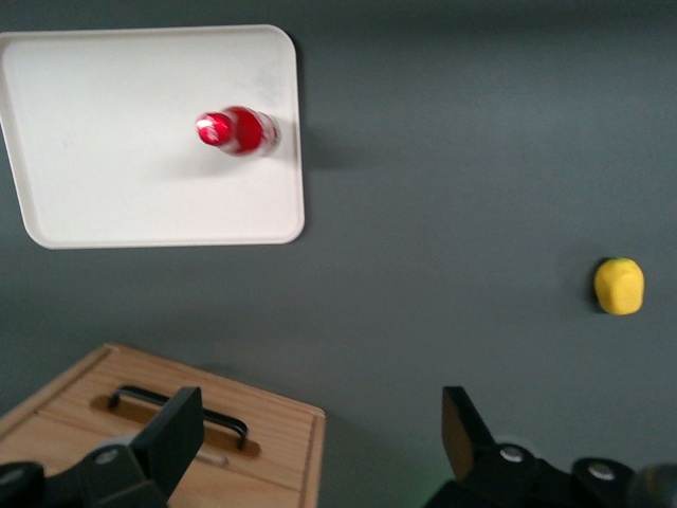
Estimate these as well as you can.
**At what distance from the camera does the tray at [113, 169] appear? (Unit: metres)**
0.532 m.

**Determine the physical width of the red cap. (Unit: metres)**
0.030 m.

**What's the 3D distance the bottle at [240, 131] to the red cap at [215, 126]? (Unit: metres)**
0.035 m.

